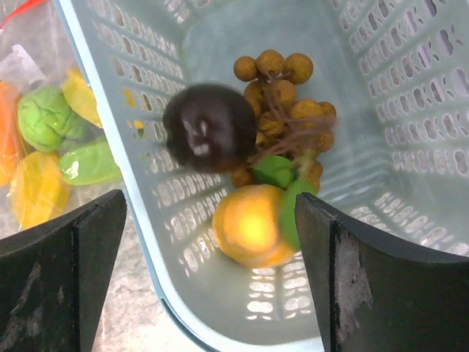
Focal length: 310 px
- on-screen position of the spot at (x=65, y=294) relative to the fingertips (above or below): below
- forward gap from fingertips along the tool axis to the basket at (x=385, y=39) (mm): 122
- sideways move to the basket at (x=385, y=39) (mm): 118 right
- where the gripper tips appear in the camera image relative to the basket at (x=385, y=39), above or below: below
